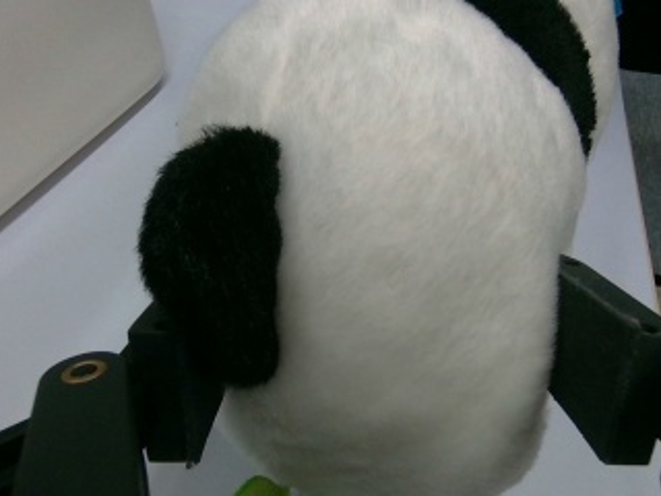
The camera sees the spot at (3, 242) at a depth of 237 mm.
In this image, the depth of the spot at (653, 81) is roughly 1446 mm.
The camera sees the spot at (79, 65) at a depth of 250 mm.
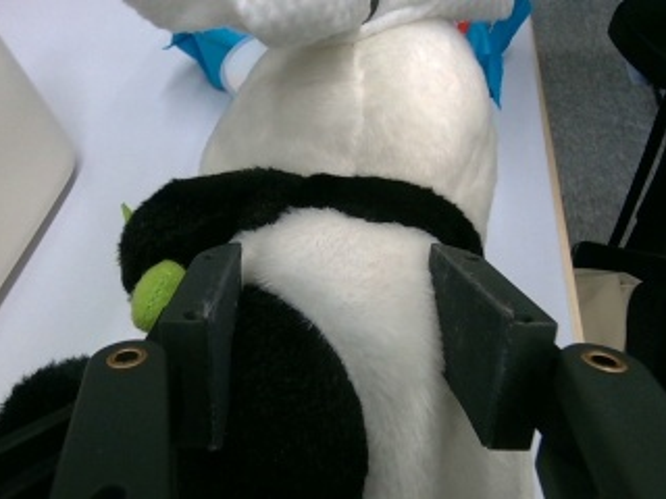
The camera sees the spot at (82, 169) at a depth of 309 mm.
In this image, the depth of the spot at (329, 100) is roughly 145 mm.
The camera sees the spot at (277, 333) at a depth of 93 mm.
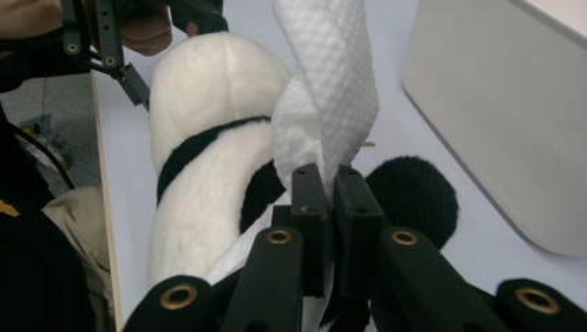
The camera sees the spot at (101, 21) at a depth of 200 mm.
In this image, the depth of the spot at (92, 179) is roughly 1114 mm.
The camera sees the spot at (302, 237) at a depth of 70 mm.
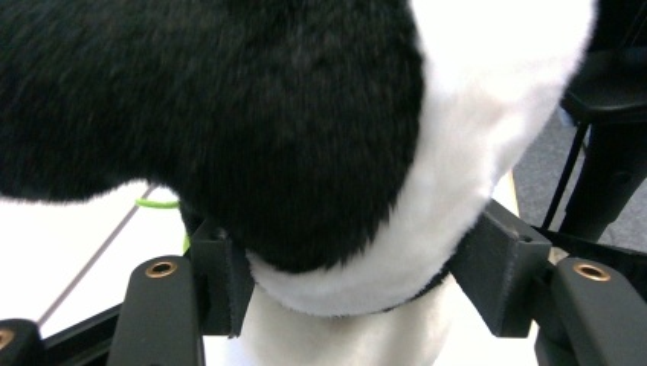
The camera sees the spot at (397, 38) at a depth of 67 mm.
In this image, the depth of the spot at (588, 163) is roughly 400 mm.
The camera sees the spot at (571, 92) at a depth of 316 mm.
